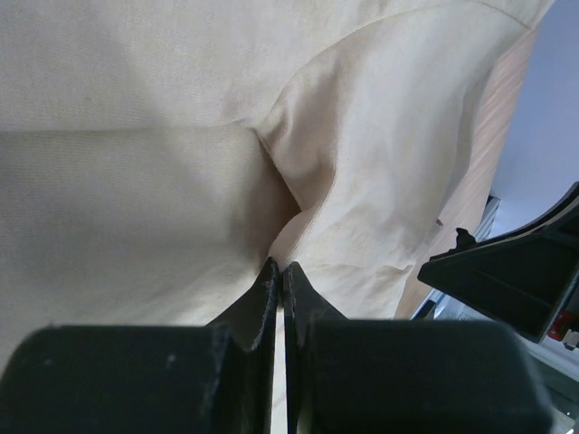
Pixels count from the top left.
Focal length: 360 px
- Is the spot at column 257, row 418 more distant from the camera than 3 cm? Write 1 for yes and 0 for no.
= 1
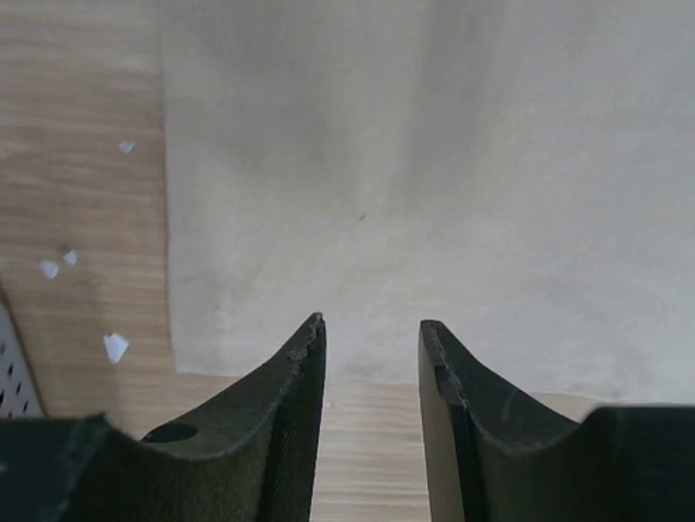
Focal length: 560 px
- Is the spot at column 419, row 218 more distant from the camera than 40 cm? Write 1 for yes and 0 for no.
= 0
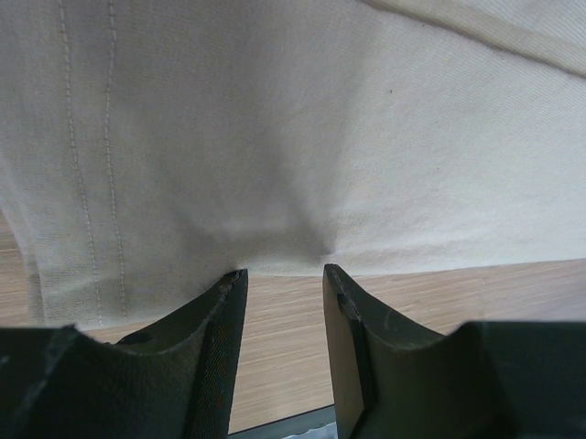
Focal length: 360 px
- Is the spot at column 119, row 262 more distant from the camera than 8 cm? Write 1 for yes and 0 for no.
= 1
